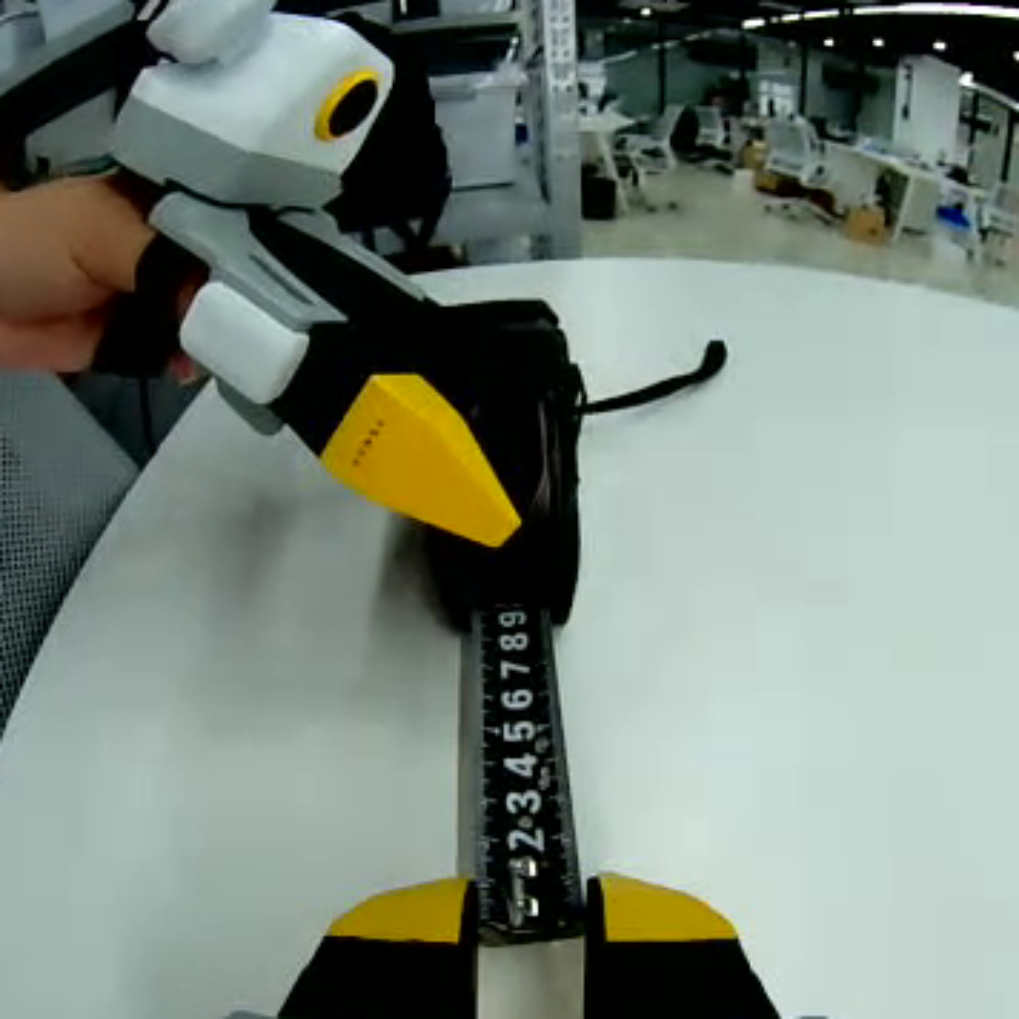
Any idea how wide the blade located at [522, 777] is in inches? Format: JSON
=> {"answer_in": 0.7}
Let me know the depth of the blade located at [522, 777]. (Unit: inches) Format: JSON
=> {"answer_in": 5.0}
Find the real distance, not the image one, between the case located at [522, 462] and the blade located at [522, 777]. (Unit: inches) Format: JSON
=> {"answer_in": 3.1}
What's the camera's distance to the case located at [522, 462] in inches? Format: JSON
=> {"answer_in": 6.2}
